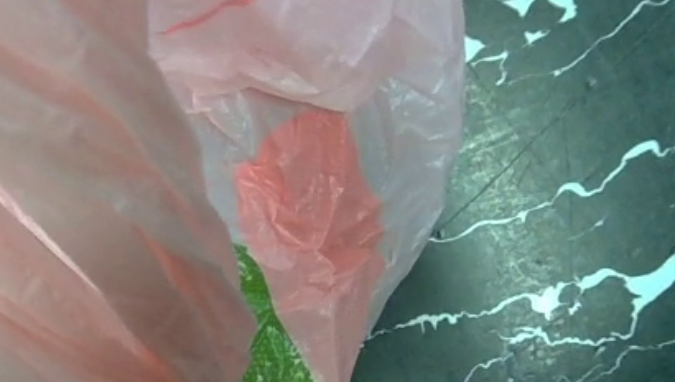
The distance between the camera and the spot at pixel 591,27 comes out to 238 mm.
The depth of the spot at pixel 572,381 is 244 mm.
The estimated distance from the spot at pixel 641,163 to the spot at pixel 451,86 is 63 mm.
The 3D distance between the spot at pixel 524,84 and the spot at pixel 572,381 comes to 97 mm.
